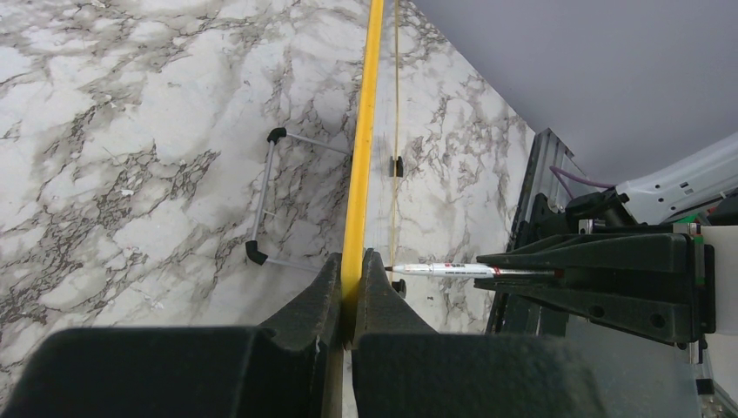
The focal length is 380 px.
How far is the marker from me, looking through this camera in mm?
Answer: approx. 270 millimeters
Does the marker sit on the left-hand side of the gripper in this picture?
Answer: no
